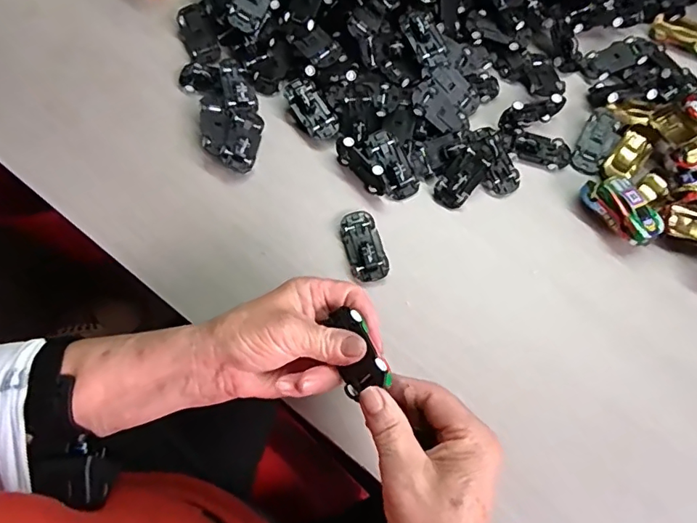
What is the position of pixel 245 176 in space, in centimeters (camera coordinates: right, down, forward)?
(-9.4, -7.8, 45.8)

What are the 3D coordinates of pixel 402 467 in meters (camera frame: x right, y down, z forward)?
(0.029, 0.110, 0.266)

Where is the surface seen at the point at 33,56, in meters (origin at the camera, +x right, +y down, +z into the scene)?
(-0.323, -0.210, 0.510)

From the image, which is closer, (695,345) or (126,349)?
(126,349)

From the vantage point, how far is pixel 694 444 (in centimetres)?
38.0

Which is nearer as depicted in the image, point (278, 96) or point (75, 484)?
point (75, 484)

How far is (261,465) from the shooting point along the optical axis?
0.566 meters

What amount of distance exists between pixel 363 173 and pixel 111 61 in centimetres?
28.0

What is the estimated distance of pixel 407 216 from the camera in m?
0.448

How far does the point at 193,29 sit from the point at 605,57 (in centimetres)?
41.4

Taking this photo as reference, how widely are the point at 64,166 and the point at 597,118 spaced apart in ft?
1.632

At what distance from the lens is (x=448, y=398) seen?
29.0cm

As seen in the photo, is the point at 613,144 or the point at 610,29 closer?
the point at 613,144

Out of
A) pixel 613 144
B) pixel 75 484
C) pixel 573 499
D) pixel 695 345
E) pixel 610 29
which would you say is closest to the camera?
pixel 75 484

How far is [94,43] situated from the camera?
1.676 feet

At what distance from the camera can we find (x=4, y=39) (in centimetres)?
51.6

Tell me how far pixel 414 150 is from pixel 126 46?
0.312m

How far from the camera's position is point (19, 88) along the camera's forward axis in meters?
0.495

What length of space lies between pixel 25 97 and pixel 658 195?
0.610 meters

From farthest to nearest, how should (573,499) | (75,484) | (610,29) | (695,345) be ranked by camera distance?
(610,29) > (695,345) > (573,499) > (75,484)

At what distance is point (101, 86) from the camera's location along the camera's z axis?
1.600 ft

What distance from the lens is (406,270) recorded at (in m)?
0.429

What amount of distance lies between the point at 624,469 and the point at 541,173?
0.256 meters
